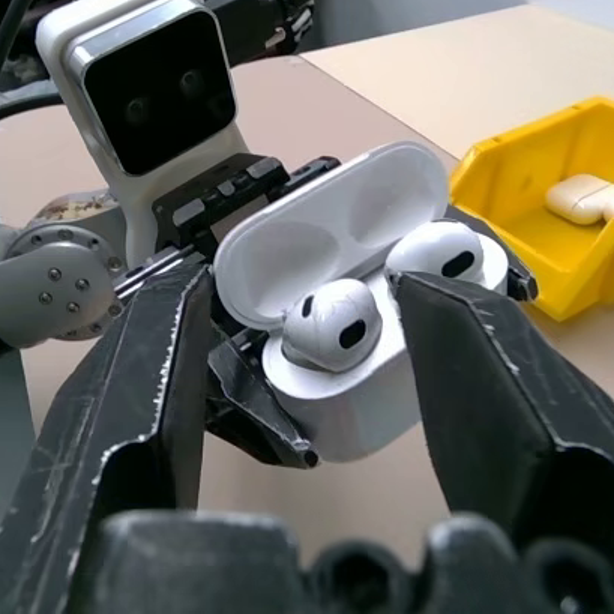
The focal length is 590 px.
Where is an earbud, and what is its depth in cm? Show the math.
Location: (334, 328)
Opposite edges: (312, 293), (349, 367)
Span in the image = √((349 - 312)² + (367 - 293)²) = 83 px
Actual span ≈ 1.5 cm
Distance from the camera = focal length × actual span / span in the image = 590 × 1.5 / 83 = 10.7 cm
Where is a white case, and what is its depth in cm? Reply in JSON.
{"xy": [329, 231], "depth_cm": 12.1}
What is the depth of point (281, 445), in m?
0.123
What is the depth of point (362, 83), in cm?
67.5
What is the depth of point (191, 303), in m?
0.078
